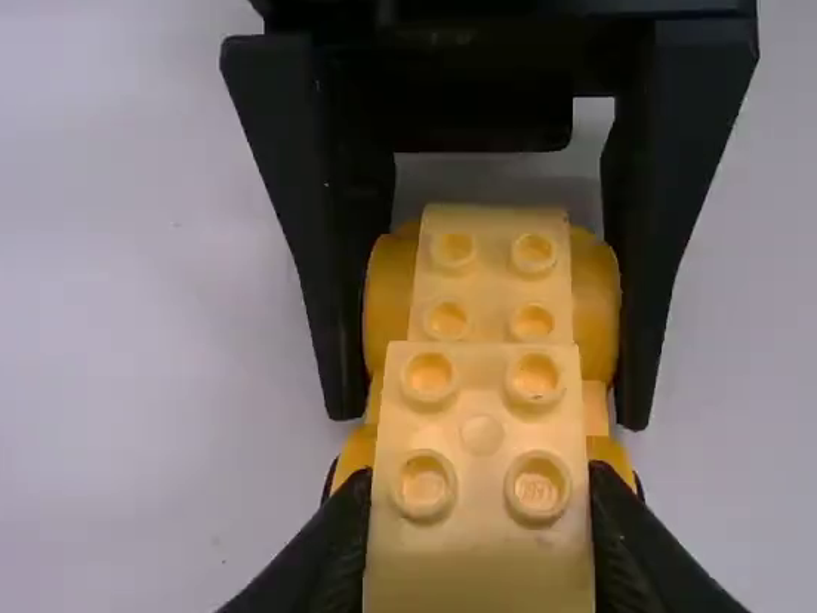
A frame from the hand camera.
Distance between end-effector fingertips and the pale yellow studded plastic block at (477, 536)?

1.4 centimetres

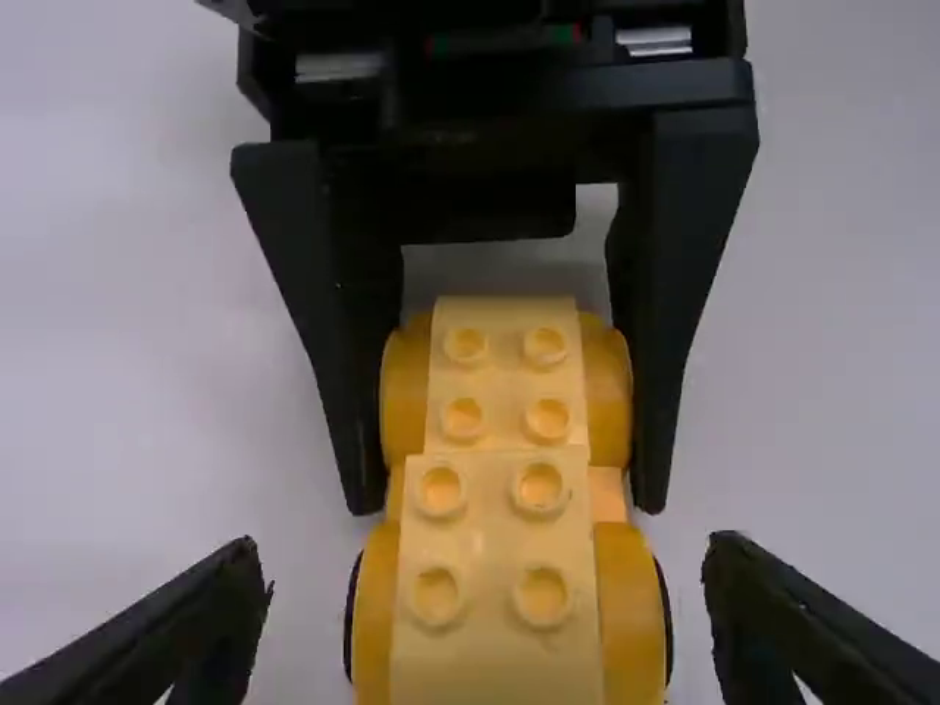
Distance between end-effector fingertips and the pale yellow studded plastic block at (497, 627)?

1.0 centimetres

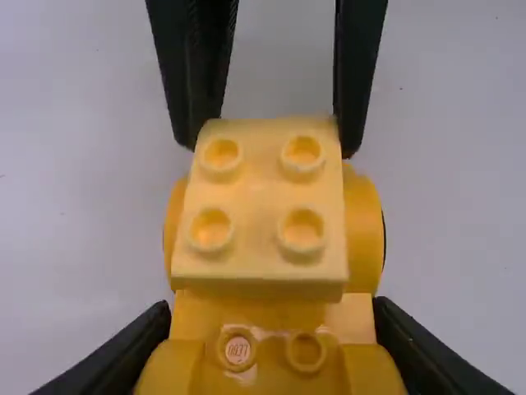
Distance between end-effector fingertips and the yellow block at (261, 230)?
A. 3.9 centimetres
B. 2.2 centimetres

A

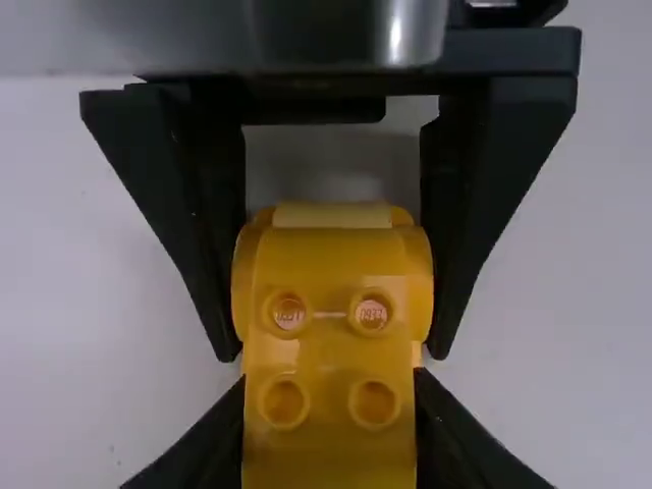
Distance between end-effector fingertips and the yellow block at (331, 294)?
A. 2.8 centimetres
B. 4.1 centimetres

A

